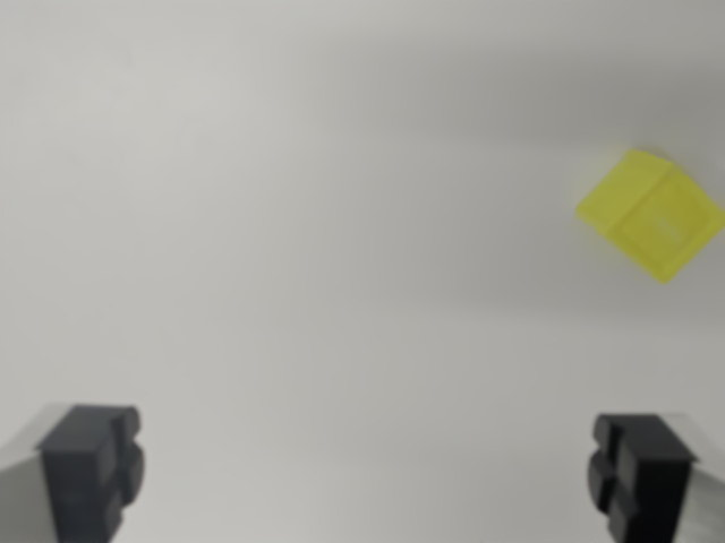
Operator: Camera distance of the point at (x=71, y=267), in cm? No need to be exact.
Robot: 40
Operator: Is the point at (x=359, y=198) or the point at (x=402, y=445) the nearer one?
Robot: point at (x=359, y=198)
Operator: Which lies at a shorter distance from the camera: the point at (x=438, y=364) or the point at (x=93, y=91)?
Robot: point at (x=93, y=91)
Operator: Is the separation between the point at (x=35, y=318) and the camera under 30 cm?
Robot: No
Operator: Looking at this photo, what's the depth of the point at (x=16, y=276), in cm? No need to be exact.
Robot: 40
